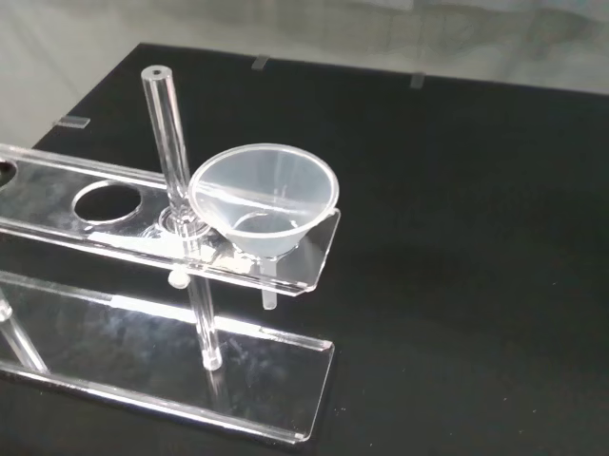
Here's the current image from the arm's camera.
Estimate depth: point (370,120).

802 millimetres or so.

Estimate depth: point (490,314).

554 millimetres or so.

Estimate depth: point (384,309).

559 millimetres or so.

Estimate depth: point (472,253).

614 millimetres or so.

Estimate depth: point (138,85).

871 millimetres or so.

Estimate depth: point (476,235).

635 millimetres or so.

